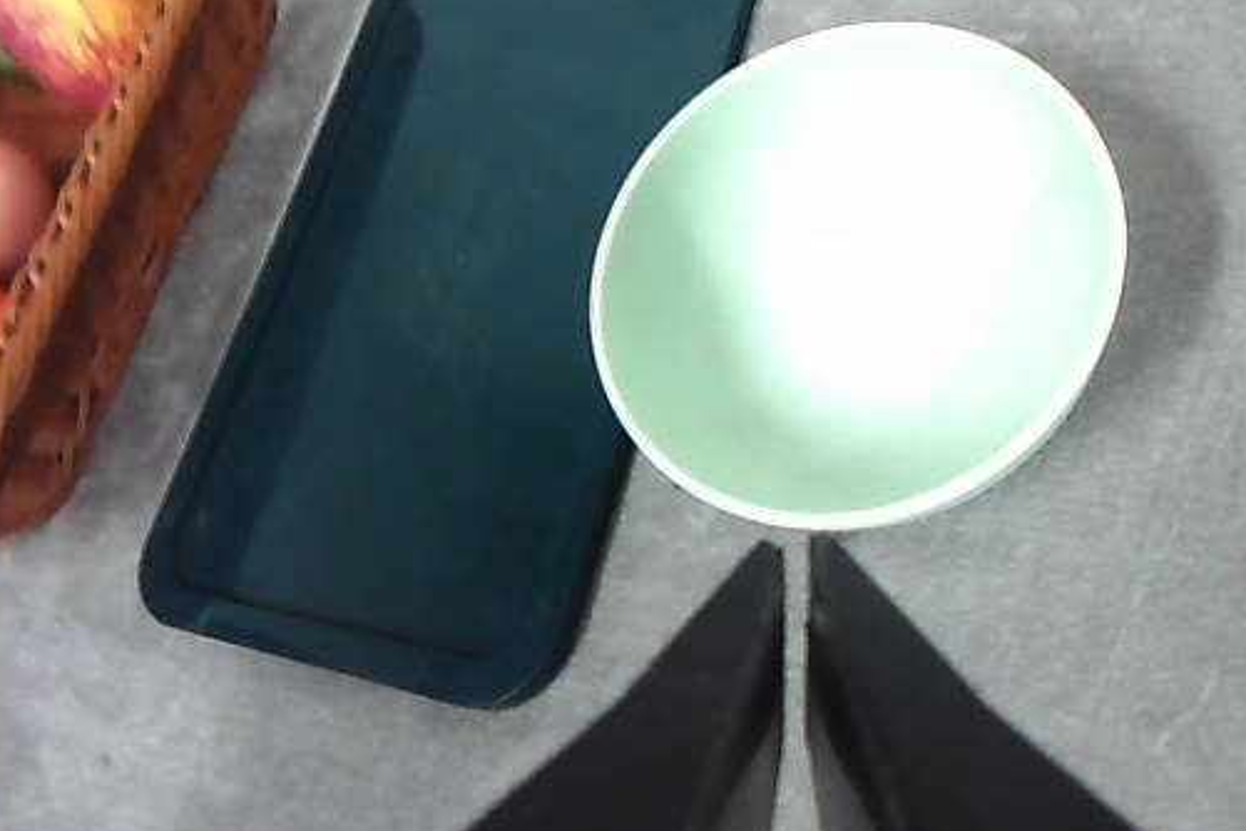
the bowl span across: 13.6 centimetres
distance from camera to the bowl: 34.1 centimetres
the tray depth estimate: 37.9 centimetres
